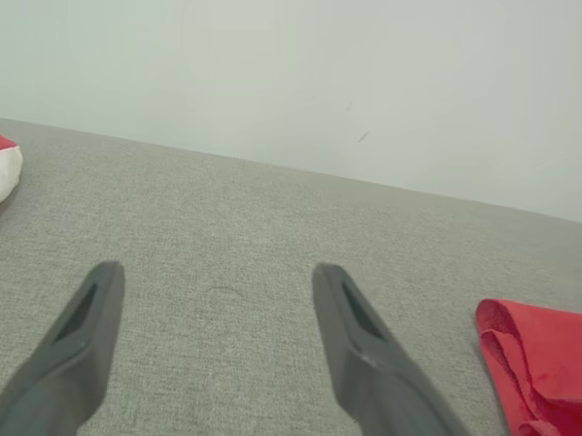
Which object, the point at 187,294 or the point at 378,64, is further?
the point at 378,64

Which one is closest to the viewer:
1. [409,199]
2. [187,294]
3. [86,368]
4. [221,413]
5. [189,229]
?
[86,368]

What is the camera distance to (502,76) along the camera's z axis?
0.689 m

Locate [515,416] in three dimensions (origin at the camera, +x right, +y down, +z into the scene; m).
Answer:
(0.114, 0.102, 0.253)

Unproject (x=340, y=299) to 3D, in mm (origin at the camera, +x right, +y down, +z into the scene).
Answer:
(10, 16, 97)

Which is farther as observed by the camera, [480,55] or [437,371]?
[480,55]

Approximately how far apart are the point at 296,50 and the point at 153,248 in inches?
16.36

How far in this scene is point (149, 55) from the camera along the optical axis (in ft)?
1.944

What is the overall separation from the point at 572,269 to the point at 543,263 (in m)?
0.027

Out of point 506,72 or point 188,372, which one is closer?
point 188,372

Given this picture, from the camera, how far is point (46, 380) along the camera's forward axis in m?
0.069

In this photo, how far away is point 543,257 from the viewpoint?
0.440 metres

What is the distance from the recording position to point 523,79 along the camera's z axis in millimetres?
695

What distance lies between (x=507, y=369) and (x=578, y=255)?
0.240m

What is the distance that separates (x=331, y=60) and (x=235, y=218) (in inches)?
14.24

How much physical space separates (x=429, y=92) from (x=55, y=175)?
1.672ft

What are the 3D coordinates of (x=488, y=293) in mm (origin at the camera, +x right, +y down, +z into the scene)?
(136, 54, 355)

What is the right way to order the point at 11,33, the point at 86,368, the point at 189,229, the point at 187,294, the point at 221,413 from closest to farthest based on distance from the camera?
the point at 86,368
the point at 221,413
the point at 187,294
the point at 189,229
the point at 11,33

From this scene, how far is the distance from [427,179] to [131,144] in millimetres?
455

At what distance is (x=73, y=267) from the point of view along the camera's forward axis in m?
0.256

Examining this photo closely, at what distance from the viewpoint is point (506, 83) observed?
69.5cm

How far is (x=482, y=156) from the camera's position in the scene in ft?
2.425

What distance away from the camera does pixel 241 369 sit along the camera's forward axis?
23.0 centimetres
